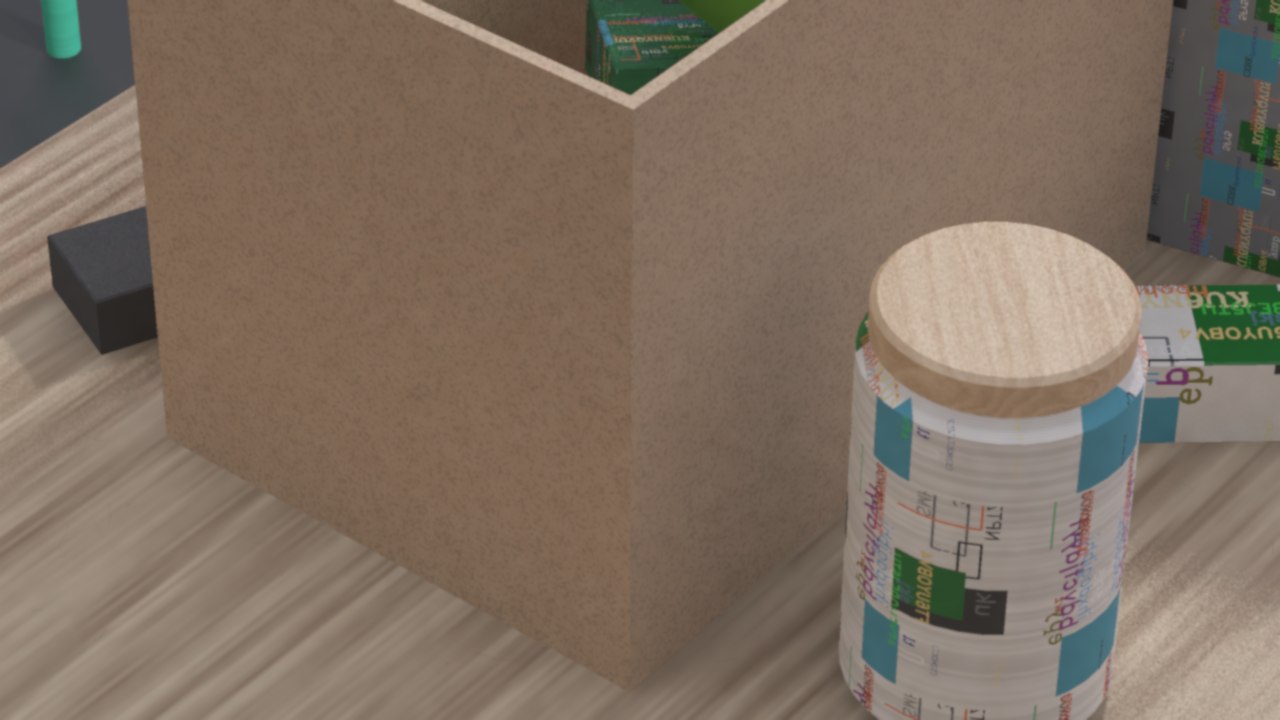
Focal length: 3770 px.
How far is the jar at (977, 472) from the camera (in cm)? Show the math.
Physical size ≈ 8.4 cm
Edges: (849, 465), (1133, 481)
Size in the image = √((1133 - 849)² + (481 - 465)²) = 284 px
Depth = focal length · physical size / size in the image = 3770 · 8.4 / 284 = 111.5 cm
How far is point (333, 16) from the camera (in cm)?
110.7
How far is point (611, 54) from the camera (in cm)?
126.7
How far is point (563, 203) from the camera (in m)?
1.083
